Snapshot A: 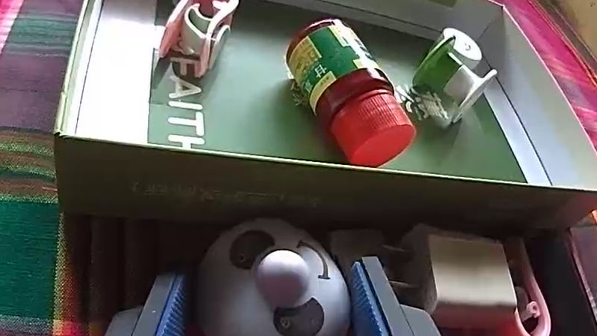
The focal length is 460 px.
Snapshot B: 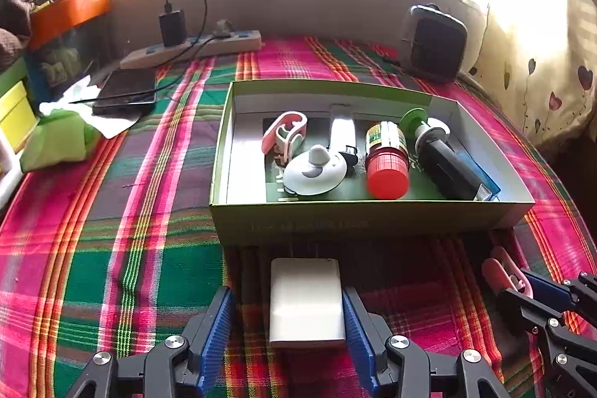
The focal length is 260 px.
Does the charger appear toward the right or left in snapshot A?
right
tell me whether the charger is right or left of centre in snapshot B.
left
